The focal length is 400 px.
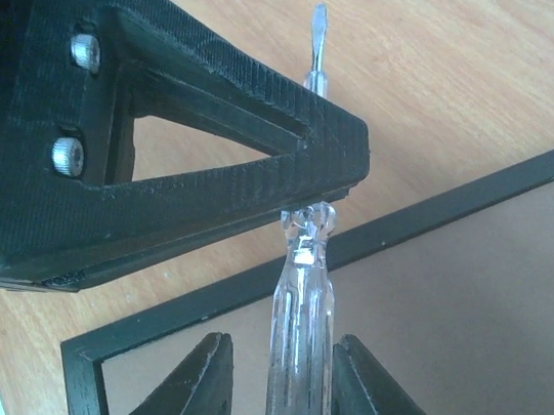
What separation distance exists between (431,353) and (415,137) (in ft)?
0.535

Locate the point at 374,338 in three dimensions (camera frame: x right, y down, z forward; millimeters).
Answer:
(57, 76, 232)

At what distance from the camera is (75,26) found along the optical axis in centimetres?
7.5

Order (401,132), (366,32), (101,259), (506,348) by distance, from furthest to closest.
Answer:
(366,32), (401,132), (506,348), (101,259)

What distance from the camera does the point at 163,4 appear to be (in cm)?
8.4

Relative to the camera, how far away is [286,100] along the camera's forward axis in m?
0.092

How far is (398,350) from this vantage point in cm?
22.8

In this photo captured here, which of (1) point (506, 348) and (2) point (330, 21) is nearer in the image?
(1) point (506, 348)

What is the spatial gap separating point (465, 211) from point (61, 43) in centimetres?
24.9

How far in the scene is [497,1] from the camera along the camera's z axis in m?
0.375

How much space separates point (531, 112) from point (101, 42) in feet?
1.093

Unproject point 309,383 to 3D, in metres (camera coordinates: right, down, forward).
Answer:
(0.008, 0.042, 0.096)

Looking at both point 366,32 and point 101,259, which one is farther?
point 366,32

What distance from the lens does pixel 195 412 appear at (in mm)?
61

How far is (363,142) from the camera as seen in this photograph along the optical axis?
99 mm

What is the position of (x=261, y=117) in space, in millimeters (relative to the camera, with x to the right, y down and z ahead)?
(-4, -21, 95)

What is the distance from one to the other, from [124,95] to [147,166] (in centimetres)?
23.3

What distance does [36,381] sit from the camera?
25.5 centimetres

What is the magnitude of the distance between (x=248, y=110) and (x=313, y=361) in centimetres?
6.2

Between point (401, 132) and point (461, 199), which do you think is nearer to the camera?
point (461, 199)

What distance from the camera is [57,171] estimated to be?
0.231 ft

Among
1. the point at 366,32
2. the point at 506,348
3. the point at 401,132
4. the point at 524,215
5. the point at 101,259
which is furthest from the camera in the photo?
the point at 366,32
